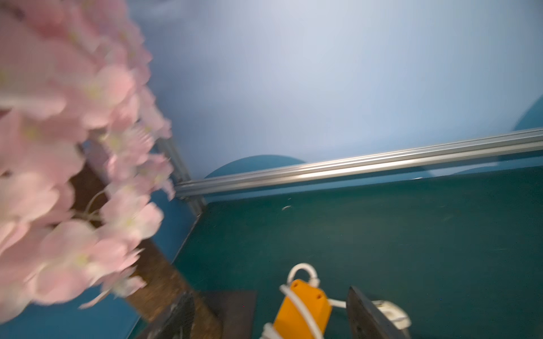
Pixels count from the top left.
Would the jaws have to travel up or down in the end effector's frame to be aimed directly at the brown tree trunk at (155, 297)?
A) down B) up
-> A
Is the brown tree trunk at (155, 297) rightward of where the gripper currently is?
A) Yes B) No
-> B
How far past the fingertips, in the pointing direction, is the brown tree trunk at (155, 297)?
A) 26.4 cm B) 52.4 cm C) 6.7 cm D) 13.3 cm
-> C
